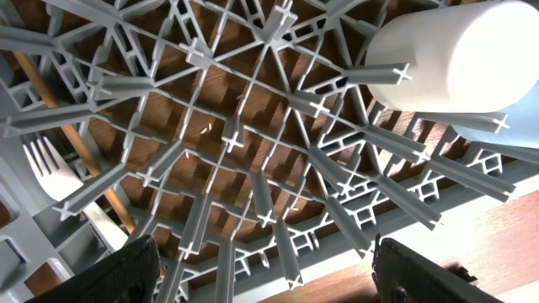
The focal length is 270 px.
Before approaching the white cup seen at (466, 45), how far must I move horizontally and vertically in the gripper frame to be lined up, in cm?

Right: 10.2 cm and up: 6.3 cm

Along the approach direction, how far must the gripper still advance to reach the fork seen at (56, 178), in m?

About 0.098 m

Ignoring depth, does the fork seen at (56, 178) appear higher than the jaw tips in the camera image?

Yes

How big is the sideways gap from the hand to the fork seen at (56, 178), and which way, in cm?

Left: 15.3 cm

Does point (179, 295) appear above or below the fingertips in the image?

Below

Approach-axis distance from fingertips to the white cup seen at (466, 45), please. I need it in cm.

About 7.7 cm

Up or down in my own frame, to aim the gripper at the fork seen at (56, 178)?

Down

